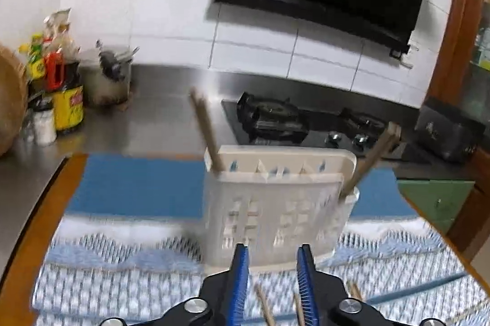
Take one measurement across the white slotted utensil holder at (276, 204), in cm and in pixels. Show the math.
Real size ~ 16.0 cm
Edge pixels: (279, 269), (281, 146)
Size in the image = sqrt((281 - 279)**2 + (269 - 146)**2) = 123 px
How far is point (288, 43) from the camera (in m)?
1.037
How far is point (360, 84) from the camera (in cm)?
122.9
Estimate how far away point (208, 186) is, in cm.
28.0
